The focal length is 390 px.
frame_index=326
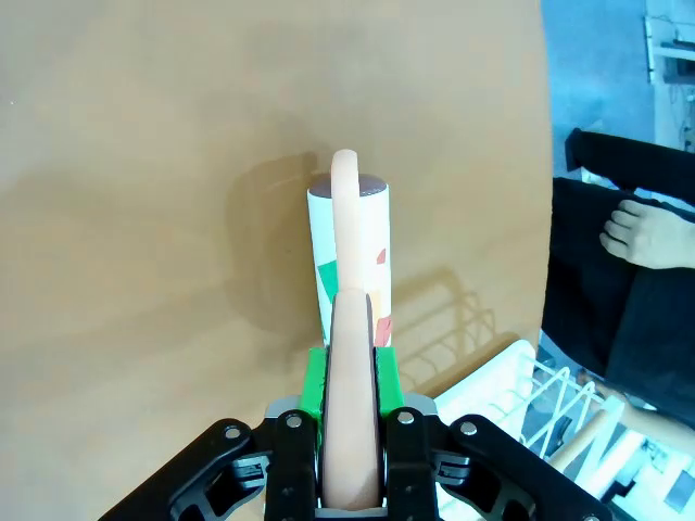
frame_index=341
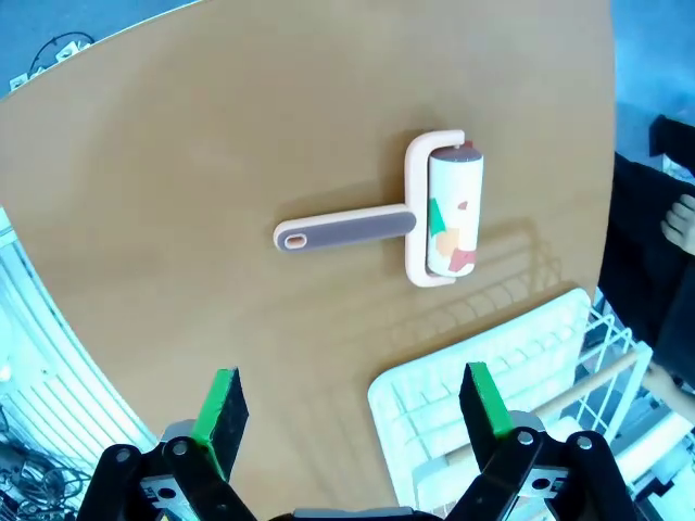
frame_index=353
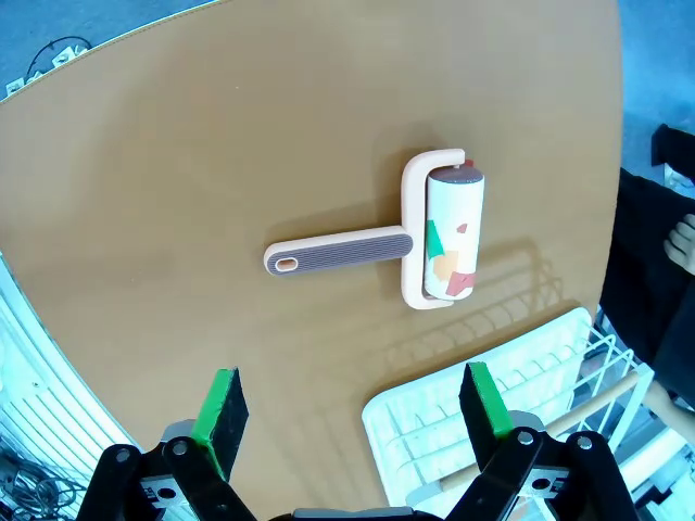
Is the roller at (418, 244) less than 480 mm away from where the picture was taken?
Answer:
Yes.
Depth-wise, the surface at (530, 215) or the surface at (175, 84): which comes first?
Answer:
The surface at (175, 84).
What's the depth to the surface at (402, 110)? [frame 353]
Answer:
About 270 mm.
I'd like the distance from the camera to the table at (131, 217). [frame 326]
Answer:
About 175 mm.
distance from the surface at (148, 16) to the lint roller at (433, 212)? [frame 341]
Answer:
About 872 mm.
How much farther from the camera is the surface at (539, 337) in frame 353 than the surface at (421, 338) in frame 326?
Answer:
107 mm.
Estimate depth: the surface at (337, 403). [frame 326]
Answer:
About 112 mm.
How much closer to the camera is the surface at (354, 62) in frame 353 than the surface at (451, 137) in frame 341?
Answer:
44 mm.
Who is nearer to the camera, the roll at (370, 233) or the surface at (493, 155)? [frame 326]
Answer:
The roll at (370, 233).
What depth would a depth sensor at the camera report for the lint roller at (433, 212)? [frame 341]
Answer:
About 307 mm.
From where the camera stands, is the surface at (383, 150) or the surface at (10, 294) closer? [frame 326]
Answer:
The surface at (10, 294).
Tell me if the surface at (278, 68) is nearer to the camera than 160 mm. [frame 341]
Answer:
No.
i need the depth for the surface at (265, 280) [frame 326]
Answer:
About 224 mm.
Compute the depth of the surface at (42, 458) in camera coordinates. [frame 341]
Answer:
About 456 mm.
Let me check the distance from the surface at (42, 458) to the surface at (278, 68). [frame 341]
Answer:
About 679 mm.
